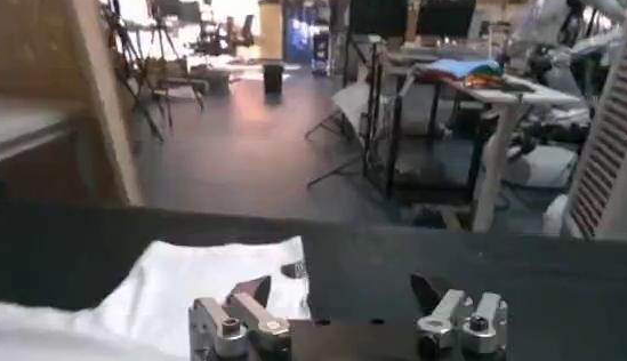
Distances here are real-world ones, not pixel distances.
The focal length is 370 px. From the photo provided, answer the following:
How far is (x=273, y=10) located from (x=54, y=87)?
572.5 cm

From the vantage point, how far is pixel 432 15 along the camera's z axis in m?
3.742

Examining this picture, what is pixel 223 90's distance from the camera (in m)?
5.374

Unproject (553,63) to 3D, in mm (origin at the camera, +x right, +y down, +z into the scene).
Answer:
(1449, -706, 2204)

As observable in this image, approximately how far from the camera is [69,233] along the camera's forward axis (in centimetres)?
46.6

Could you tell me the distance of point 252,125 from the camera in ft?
12.759

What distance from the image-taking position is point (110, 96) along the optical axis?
1026 mm

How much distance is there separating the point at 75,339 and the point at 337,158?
2.783 m

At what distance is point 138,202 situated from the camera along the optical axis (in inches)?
46.93

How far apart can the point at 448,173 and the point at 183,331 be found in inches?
109.21

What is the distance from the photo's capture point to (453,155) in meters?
3.196

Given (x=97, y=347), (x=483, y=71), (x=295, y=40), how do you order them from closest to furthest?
(x=97, y=347)
(x=483, y=71)
(x=295, y=40)

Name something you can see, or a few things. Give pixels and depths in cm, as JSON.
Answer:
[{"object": "shirt", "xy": [128, 309], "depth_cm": 34.9}]

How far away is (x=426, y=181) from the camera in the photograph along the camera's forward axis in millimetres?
2673

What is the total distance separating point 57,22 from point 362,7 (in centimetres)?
144.0

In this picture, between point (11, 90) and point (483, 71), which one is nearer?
point (11, 90)

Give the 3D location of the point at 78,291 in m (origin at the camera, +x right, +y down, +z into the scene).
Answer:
(-0.234, 0.111, 0.370)

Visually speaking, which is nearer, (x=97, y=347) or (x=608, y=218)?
(x=97, y=347)
